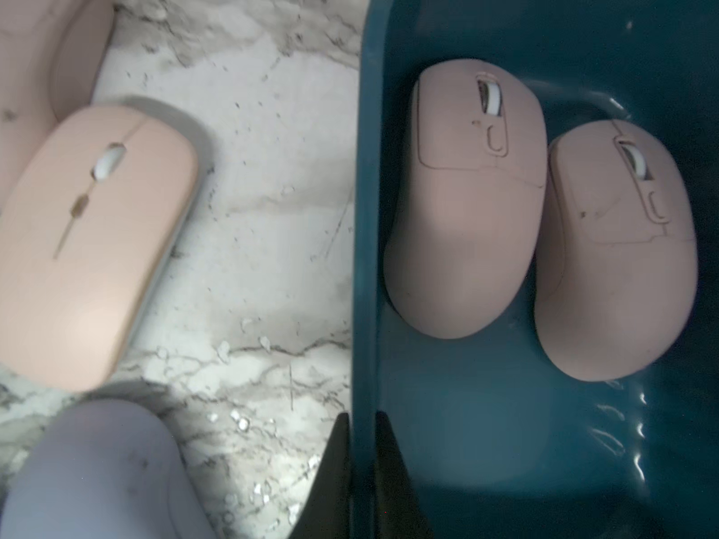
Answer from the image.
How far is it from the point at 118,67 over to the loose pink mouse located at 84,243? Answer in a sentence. The loose pink mouse located at 84,243 lies at a distance from the point at 118,67 of about 7.8 centimeters.
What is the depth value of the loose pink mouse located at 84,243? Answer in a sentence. By my estimate, the loose pink mouse located at 84,243 is 11.5 centimeters from the camera.
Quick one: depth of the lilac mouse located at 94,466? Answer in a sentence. The lilac mouse located at 94,466 has a depth from the camera of 12.4 centimeters.
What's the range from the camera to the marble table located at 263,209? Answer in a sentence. The marble table located at 263,209 lies at roughly 14.0 centimeters from the camera.
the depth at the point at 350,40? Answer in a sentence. The point at 350,40 is at a depth of 14.5 centimeters.
